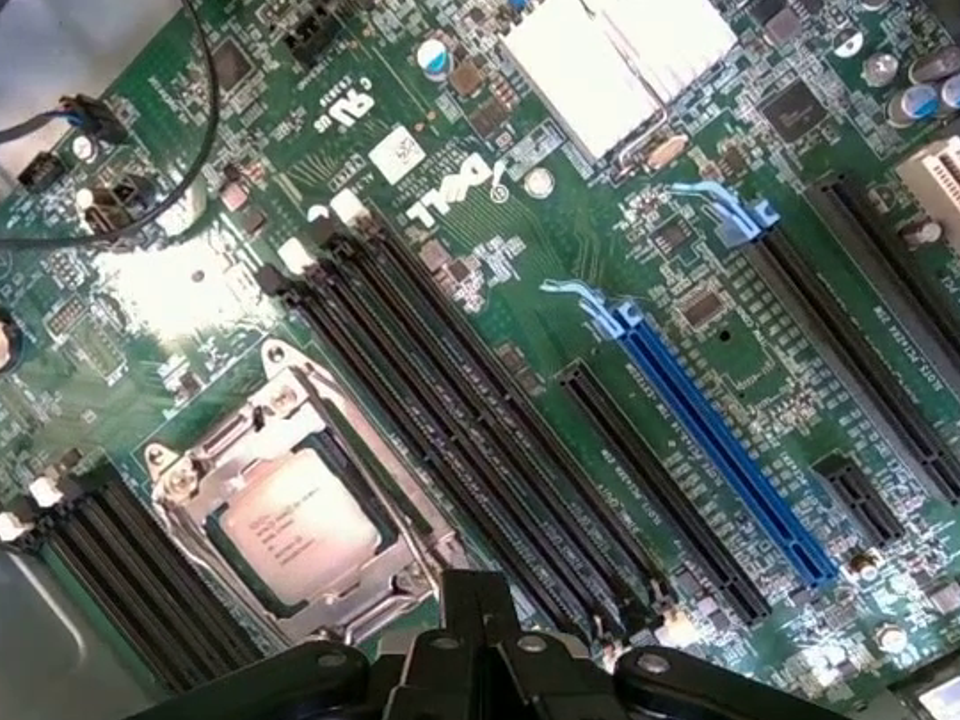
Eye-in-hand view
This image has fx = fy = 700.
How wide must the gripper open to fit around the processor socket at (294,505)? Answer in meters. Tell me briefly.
In reality, the processor socket at (294,505) is 0.083 meters wide.
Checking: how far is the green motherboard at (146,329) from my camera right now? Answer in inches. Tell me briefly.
In camera coordinates, the green motherboard at (146,329) has a depth of 8.9 inches.
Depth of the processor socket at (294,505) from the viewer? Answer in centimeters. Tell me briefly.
From the lens, the processor socket at (294,505) is about 21.8 centimeters away.
